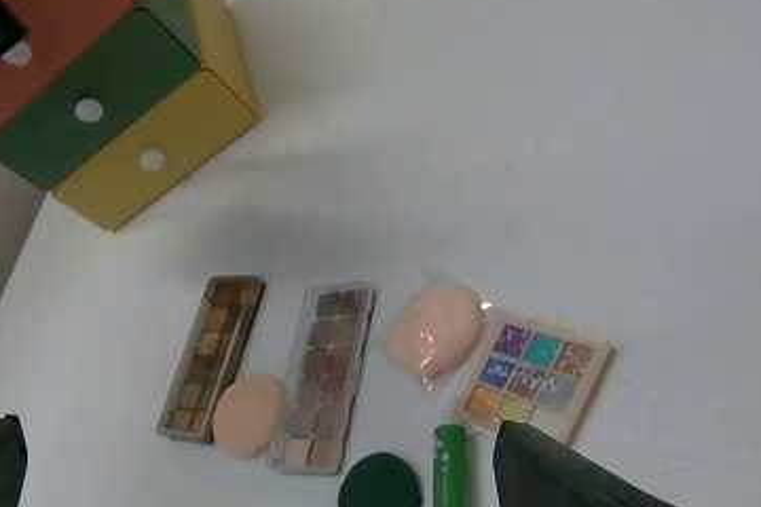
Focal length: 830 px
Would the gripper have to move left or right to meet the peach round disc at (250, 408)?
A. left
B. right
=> A.
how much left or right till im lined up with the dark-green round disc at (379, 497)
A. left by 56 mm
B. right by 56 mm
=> B.
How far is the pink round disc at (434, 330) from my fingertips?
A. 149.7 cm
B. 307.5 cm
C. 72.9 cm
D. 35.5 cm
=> D.
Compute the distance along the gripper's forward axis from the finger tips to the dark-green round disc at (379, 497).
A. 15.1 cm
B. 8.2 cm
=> A.
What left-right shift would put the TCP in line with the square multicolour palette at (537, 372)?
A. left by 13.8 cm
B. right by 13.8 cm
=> B.
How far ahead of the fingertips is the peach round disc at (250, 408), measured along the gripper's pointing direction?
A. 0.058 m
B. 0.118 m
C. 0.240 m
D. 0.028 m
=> C.
